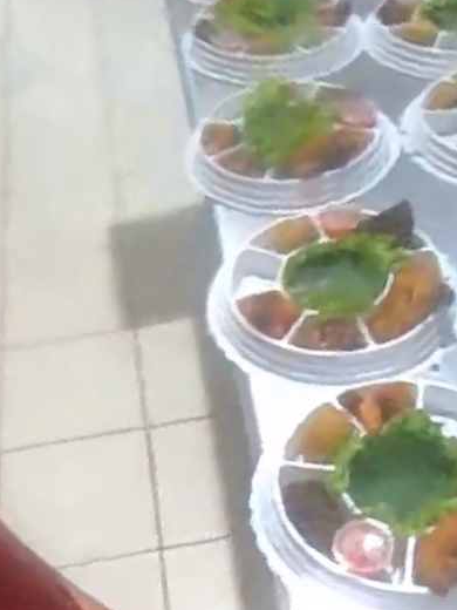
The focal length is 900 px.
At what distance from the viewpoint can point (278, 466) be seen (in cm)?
66.2

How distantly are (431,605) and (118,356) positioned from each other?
4.910 ft

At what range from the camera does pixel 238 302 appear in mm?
796

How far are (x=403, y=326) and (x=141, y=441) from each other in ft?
3.927

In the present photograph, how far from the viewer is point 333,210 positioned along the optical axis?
2.935 feet

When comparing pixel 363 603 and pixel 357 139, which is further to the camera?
pixel 357 139

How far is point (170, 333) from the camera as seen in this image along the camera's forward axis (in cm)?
199.6

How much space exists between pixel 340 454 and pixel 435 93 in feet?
1.773

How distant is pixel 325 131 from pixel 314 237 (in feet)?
0.564

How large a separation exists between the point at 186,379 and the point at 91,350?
258mm

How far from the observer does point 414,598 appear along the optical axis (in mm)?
574

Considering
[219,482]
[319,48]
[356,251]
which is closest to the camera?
[356,251]

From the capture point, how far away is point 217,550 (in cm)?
169.4

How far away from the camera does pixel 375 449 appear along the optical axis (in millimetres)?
663

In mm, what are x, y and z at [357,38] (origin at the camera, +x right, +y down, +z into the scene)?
(156, -313, 1130)

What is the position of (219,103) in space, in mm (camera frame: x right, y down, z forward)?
(-10, -242, 1156)

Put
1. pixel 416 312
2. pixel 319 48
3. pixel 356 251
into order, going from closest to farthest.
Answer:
pixel 416 312 < pixel 356 251 < pixel 319 48

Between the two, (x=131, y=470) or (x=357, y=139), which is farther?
(x=131, y=470)

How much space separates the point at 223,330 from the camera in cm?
78.8

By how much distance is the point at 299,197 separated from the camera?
0.933 m

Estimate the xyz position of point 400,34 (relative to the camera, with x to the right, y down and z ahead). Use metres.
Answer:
(0.210, -0.323, 1.150)

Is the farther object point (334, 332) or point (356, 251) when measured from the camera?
point (356, 251)

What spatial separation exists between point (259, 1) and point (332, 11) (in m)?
0.111
